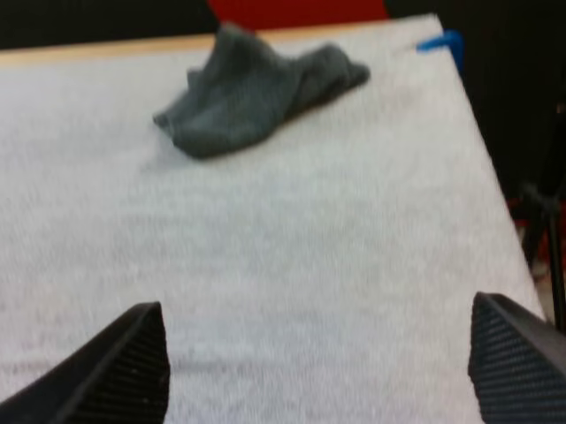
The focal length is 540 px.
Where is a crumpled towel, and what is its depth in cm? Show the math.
Pixel: (254, 93)
Edge pixels: (222, 26), (279, 126)
Size in the image = sqrt((279 - 222)^2 + (126 - 26)^2) = 115 px
Physical size: about 10.7 cm
Distance from the camera = focal length * physical size / size in the image = 540 * 10.7 / 115 = 50.2 cm
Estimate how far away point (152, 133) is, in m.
0.570
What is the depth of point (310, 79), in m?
0.545
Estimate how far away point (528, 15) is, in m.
0.856
